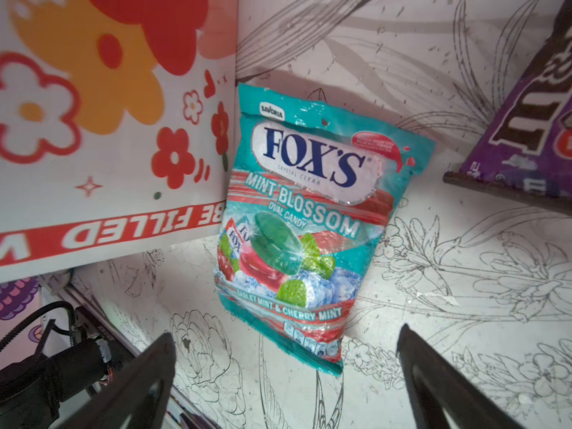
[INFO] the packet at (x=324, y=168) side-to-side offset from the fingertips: 0.8 inches to the right.
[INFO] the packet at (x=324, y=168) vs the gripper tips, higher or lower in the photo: Higher.
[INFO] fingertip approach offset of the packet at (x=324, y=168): 3.0 inches.
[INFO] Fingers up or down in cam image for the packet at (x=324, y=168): Up.
